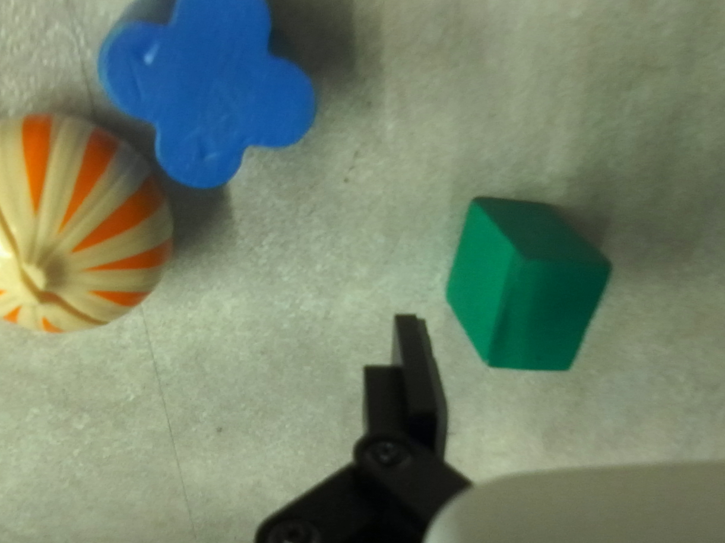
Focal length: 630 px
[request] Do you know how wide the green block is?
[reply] Maybe 0.046 m.
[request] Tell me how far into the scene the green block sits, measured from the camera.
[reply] 0.167 m, roughly.
